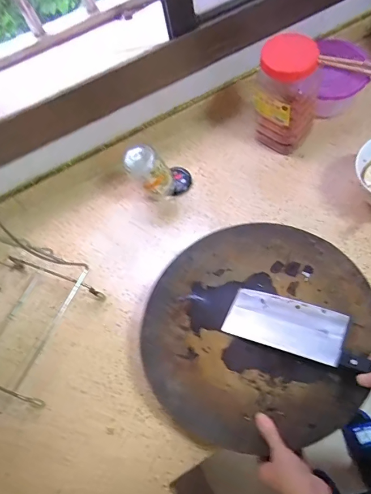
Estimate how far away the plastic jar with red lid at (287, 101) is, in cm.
76.2
